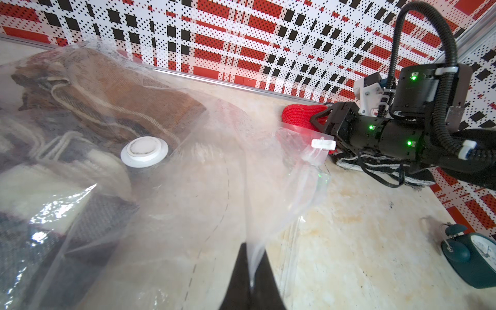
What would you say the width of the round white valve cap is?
3.8 cm

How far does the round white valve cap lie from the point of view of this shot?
22.6 cm

